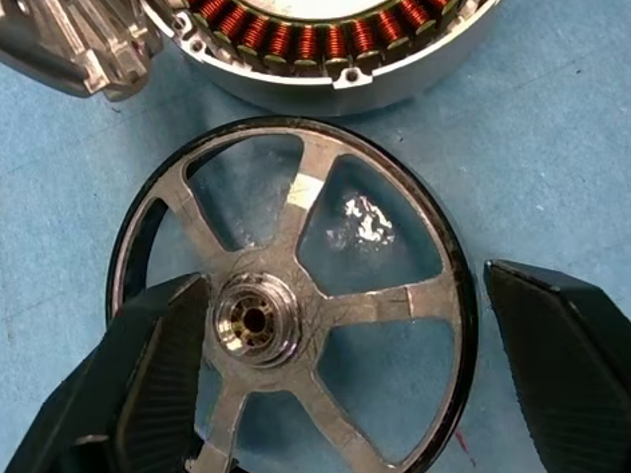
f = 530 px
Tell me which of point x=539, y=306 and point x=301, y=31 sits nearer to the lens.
Point x=539, y=306
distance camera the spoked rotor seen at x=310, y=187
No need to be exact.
11 cm
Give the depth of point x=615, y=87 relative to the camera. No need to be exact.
13 cm
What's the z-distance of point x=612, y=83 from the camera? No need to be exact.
13 cm
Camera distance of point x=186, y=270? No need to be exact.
14 cm
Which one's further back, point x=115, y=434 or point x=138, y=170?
Point x=138, y=170
